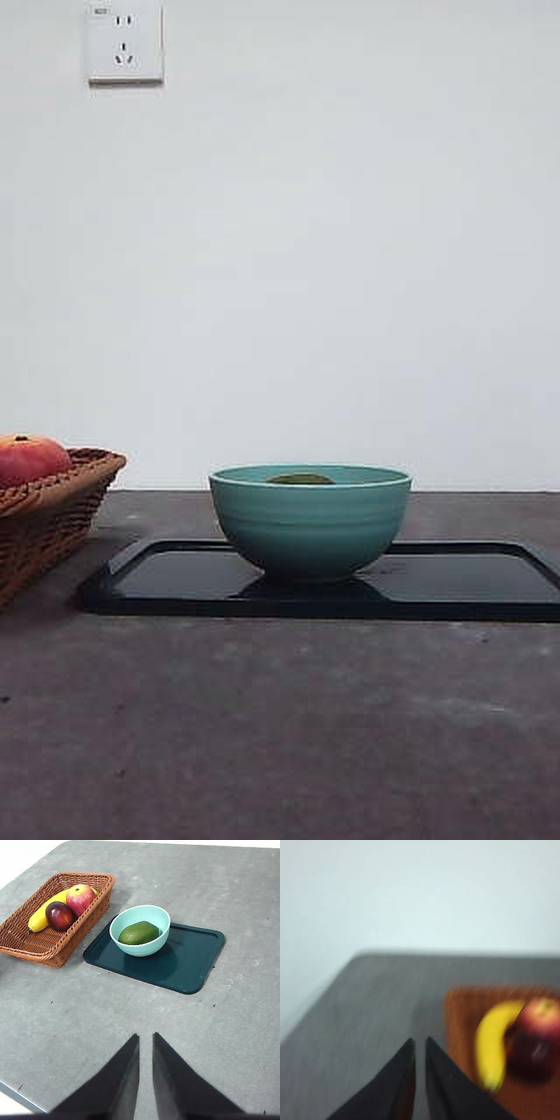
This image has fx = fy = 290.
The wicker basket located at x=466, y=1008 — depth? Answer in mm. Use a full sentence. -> The distance between the camera and the wicker basket located at x=466, y=1008 comes out to 488 millimetres.
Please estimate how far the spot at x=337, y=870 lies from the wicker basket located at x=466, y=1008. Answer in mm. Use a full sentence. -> The distance separating the spot at x=337, y=870 and the wicker basket located at x=466, y=1008 is roughly 464 millimetres.
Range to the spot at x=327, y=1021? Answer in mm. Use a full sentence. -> The distance between the camera and the spot at x=327, y=1021 comes out to 528 millimetres.
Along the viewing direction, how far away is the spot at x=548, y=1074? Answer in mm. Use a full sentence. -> The scene depth at the spot at x=548, y=1074 is 356 millimetres.
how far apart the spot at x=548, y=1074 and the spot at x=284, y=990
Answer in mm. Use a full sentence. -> The estimated distance from the spot at x=284, y=990 to the spot at x=548, y=1074 is 753 millimetres.
